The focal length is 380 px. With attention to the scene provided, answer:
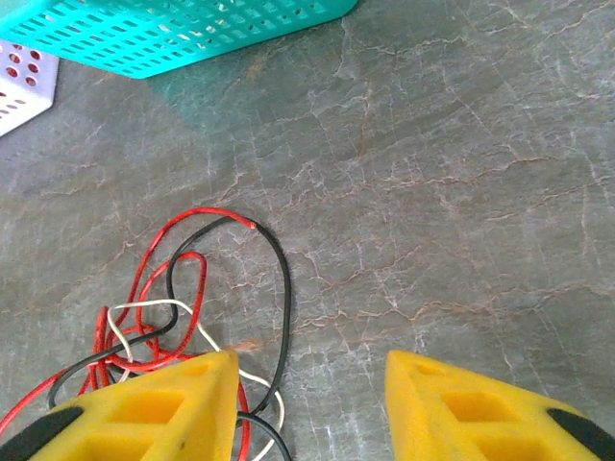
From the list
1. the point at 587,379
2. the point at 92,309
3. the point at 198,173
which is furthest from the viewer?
the point at 92,309

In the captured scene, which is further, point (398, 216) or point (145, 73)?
point (145, 73)

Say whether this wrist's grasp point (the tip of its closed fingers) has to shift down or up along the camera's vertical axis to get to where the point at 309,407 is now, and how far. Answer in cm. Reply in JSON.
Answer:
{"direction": "down", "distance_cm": 4.8}

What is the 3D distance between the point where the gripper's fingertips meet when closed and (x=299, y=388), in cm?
9.3

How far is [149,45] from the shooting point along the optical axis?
0.230m

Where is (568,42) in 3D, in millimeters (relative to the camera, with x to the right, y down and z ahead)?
(103, -74, 149)

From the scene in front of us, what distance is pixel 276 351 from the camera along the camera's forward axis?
0.187m

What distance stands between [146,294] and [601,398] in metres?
0.236

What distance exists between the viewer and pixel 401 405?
79mm

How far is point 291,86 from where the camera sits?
21.7cm

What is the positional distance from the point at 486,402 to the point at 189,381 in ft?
0.187

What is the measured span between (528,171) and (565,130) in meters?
0.020

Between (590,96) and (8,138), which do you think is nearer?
(590,96)

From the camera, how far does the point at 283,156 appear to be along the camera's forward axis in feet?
0.688

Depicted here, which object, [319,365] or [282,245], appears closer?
[319,365]

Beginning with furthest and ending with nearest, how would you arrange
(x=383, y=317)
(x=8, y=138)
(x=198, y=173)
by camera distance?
(x=8, y=138), (x=198, y=173), (x=383, y=317)

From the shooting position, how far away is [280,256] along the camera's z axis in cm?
19.4

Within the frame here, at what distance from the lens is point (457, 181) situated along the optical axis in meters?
0.160

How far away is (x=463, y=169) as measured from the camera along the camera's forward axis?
16.0cm

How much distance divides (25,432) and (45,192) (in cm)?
34.9

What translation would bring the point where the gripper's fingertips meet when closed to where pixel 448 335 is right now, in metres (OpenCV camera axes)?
(0.054, 0.008, 0.056)

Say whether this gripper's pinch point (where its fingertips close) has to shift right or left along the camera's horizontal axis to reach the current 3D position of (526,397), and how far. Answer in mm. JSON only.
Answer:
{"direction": "right", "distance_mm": 39}

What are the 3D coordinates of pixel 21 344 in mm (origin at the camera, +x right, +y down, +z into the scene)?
(-238, 96, 305)

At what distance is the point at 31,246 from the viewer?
331mm

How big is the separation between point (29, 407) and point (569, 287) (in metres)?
0.359

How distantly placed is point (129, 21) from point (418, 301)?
8.12 inches

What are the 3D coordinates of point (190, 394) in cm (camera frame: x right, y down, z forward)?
(-2.2, 3.1, 6.8)
